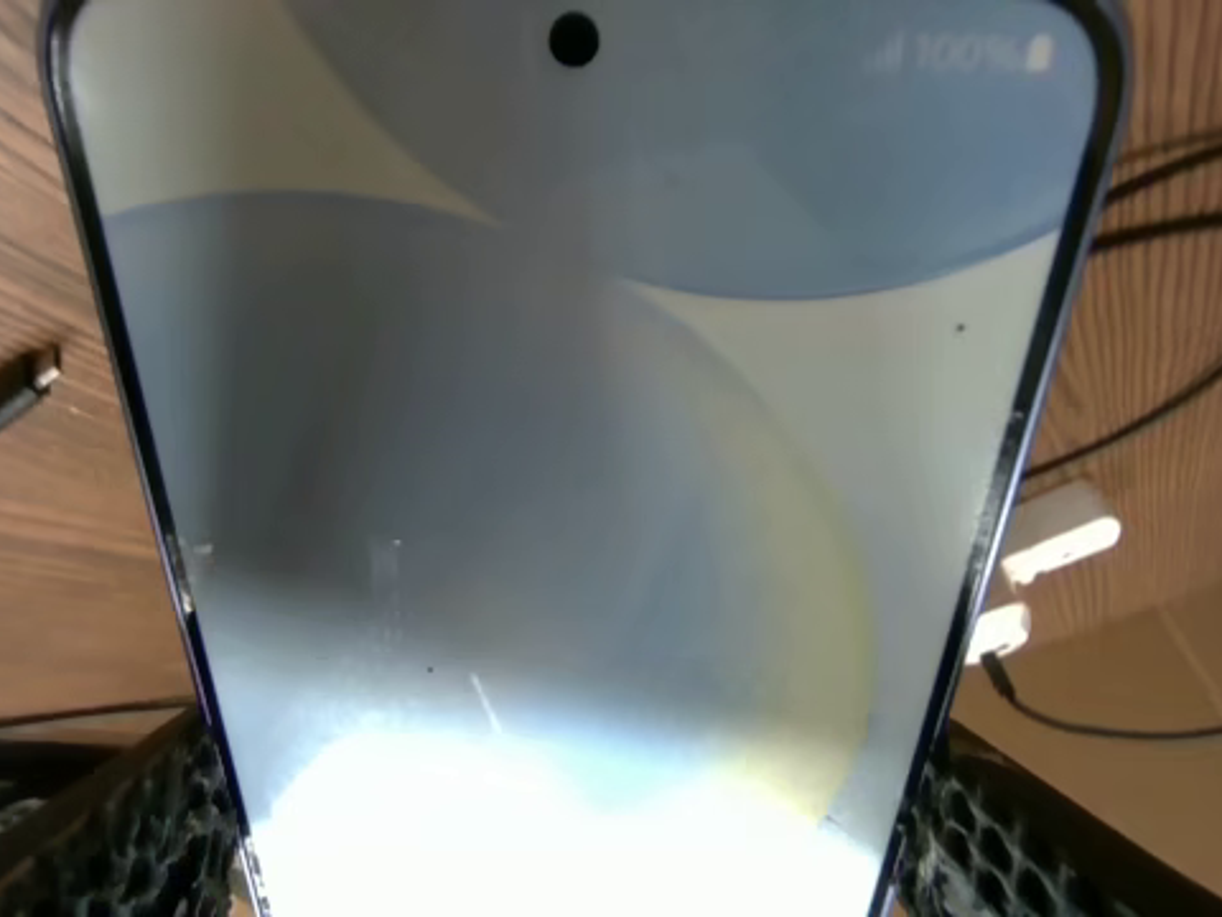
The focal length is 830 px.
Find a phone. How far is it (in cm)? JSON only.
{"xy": [586, 276], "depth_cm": 6.4}
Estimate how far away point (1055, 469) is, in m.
0.397
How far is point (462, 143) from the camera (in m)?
0.060
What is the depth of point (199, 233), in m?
0.063
